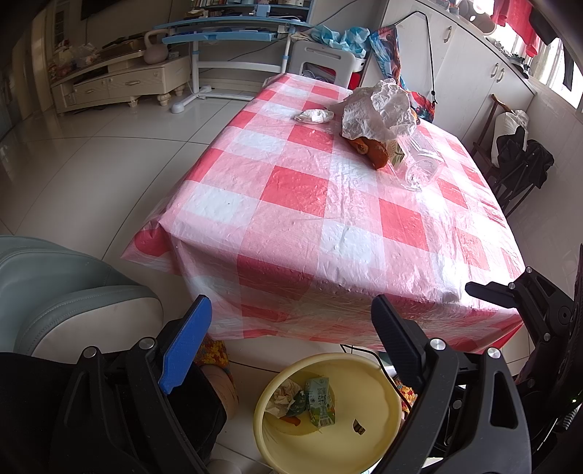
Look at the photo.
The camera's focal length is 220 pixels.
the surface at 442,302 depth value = 6.3 inches.
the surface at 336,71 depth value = 36.6 inches.
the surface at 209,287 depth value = 8.5 inches.
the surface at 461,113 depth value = 37.4 inches.
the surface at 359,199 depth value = 8.4 inches.
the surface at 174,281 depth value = 21.6 inches.
